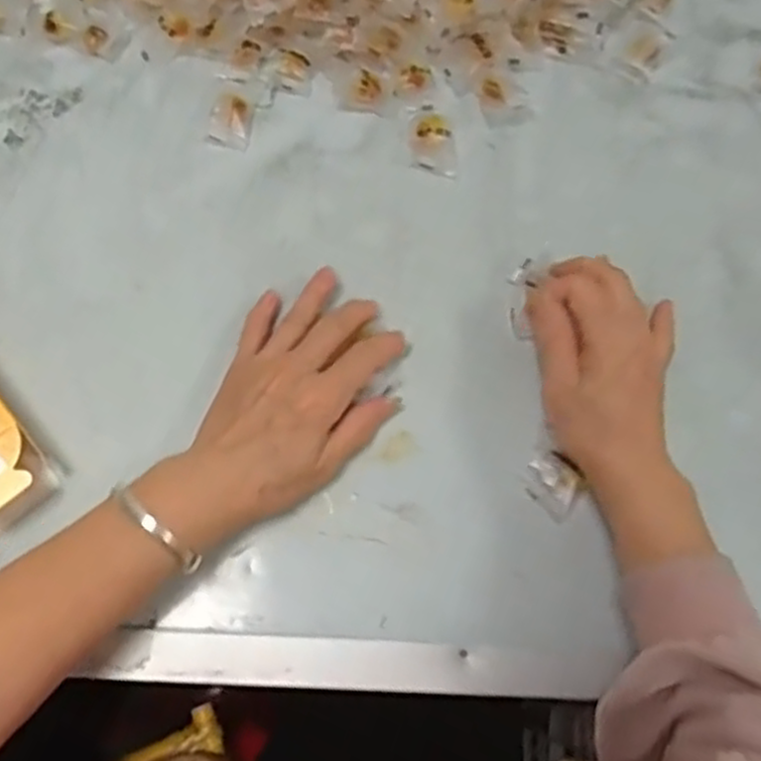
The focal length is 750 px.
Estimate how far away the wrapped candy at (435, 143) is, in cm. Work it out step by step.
Opposite edges: (428, 110), (437, 174)
True size ≈ 4.4 cm
Size in the image = √((437 − 428)² + (174 − 110)²) = 65 px
Distance from the camera = focal length × true size / size in the image = 750 × 4.4 / 65 = 50.8 cm
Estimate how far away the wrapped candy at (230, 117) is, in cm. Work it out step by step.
Opposite edges: (235, 93), (225, 146)
True size ≈ 3.7 cm
Size in the image = √((235 − 225)² + (146 − 93)²) = 54 px
Distance from the camera = focal length × true size / size in the image = 750 × 3.7 / 54 = 51.4 cm
